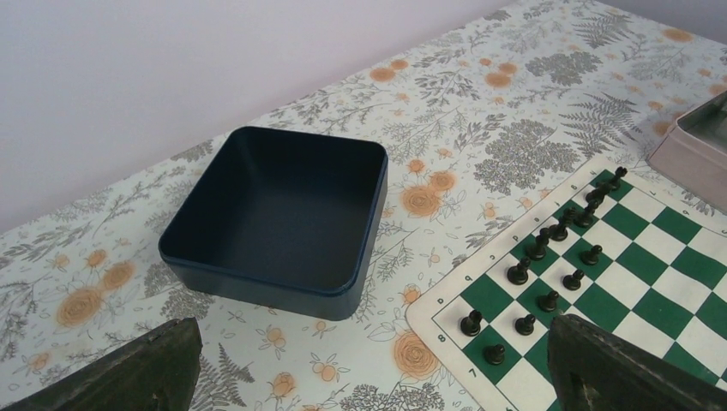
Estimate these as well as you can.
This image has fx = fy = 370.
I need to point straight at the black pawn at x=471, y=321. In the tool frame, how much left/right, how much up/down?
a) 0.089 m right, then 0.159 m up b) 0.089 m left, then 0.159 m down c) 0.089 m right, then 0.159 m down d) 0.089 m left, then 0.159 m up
c

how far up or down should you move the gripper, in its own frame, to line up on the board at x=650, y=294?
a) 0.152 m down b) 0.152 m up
a

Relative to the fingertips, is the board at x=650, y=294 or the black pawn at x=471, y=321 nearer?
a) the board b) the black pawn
b

